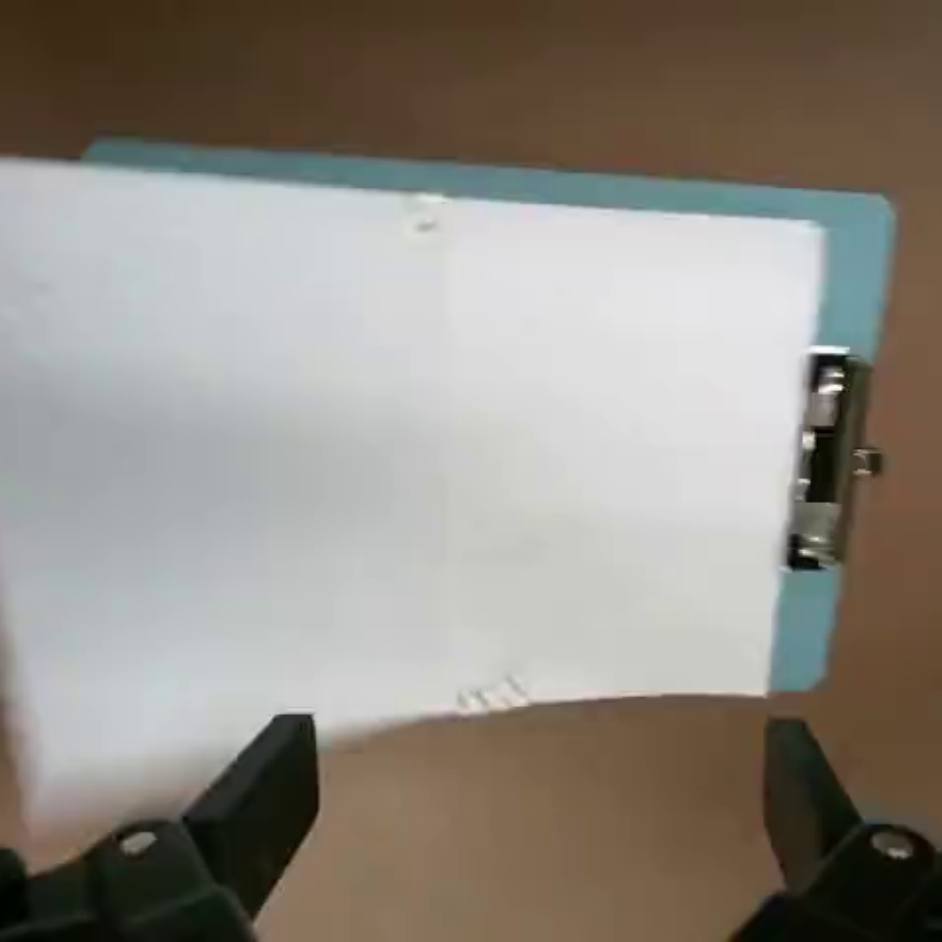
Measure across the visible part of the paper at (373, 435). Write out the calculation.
Real size ≈ 22.9 cm
Edges: (354, 732), (390, 195)
Size in pixels = √((390 - 354)² + (732 - 195)²) = 538 px
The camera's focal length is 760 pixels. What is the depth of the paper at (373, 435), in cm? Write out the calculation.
Depth = focal length × real size / size in pixels = 760 × 22.9 / 538 = 32.3 cm
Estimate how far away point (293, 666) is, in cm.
33.0
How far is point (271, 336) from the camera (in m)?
0.294
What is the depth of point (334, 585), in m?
0.321
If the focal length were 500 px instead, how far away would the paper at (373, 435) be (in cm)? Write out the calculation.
Depth = focal length × real size / size in pixels = 500 × 22.9 / 538 = 21.3 cm
